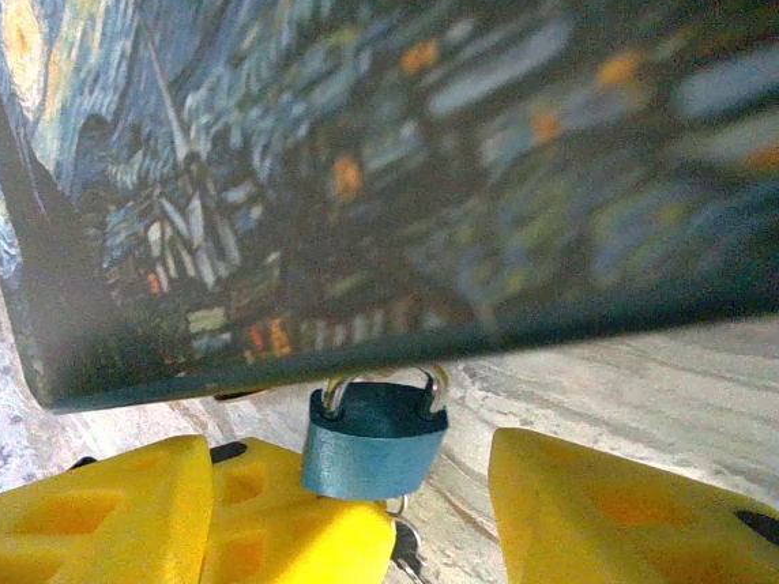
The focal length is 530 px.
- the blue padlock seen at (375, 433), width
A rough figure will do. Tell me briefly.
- Width-wise, the blue padlock seen at (375, 433) comes in at 3 centimeters.
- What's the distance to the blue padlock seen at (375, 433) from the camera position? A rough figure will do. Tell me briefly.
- The camera sees the blue padlock seen at (375, 433) at a depth of 10 centimeters.
